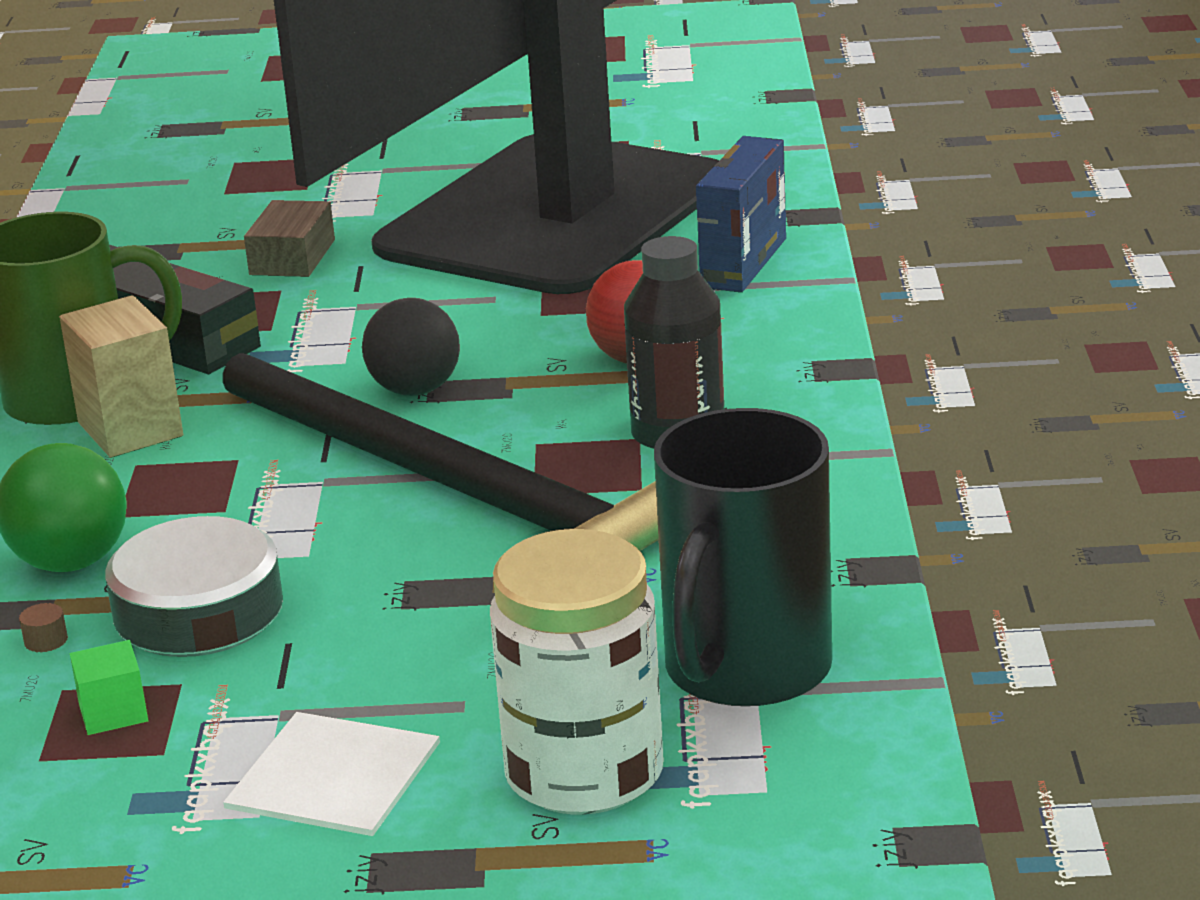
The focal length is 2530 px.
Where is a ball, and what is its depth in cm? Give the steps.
Pixel: (61, 507)
Endpoints: (63, 443), (63, 571)
Size in pixels = 571 − 443 = 128 px
True size ≈ 6.5 cm
Depth = focal length × true size ÷ size in pixels = 2530 × 6.5 ÷ 128 = 128.5 cm
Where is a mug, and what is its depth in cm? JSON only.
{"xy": [54, 296], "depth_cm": 142.9}
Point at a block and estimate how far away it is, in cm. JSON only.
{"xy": [289, 238], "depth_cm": 161.7}
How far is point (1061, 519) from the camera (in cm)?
251.7
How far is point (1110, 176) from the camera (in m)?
3.272
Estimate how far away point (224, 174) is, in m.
1.793
